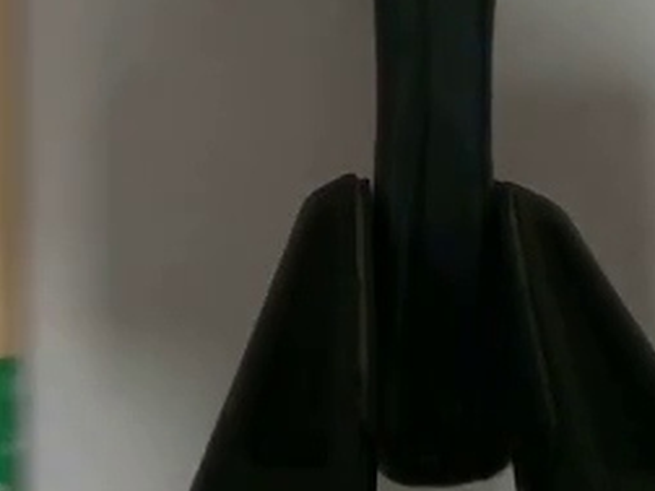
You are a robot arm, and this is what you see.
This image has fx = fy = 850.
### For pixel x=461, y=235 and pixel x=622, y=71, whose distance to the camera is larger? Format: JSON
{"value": "pixel x=622, y=71"}

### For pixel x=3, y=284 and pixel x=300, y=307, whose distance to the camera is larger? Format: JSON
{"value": "pixel x=3, y=284"}

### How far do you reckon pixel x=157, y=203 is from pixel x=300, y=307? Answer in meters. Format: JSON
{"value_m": 0.054}

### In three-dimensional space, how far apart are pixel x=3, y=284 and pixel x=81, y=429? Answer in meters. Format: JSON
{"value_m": 0.029}

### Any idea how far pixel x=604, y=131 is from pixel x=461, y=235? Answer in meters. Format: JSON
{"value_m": 0.040}

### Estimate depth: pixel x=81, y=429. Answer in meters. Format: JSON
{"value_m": 0.150}

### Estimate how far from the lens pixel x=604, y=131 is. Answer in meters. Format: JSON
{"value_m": 0.141}

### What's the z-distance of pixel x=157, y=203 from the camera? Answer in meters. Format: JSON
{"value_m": 0.148}

